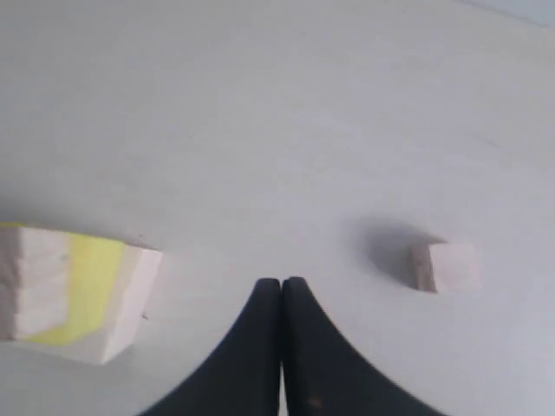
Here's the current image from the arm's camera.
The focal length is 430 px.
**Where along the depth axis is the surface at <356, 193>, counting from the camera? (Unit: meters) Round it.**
Looks like 0.39 m.

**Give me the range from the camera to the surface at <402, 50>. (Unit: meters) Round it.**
About 0.42 m.

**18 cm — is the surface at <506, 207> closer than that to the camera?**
no

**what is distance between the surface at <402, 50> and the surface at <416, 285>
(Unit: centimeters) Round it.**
About 23 cm, straight-line.

